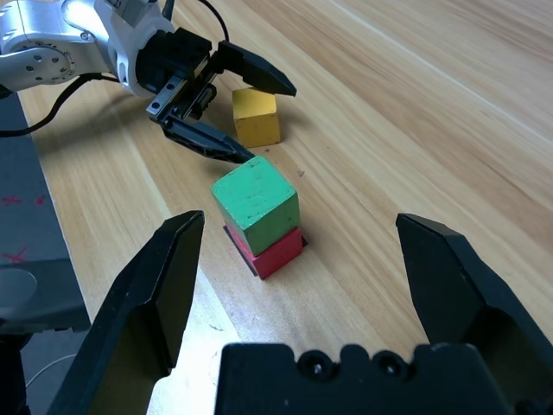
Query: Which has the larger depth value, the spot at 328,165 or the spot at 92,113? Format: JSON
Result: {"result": "spot at 92,113"}
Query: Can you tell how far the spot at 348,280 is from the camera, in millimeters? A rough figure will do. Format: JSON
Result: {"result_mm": 251}
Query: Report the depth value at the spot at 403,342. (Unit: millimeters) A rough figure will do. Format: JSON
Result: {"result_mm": 223}
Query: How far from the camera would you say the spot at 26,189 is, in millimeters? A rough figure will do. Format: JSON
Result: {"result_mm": 1410}
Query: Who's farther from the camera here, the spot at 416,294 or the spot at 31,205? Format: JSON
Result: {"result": "spot at 31,205"}
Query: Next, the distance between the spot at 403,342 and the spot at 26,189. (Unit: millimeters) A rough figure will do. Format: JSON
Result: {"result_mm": 1629}
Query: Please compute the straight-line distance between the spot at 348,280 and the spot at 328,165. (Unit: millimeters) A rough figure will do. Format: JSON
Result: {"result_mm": 110}
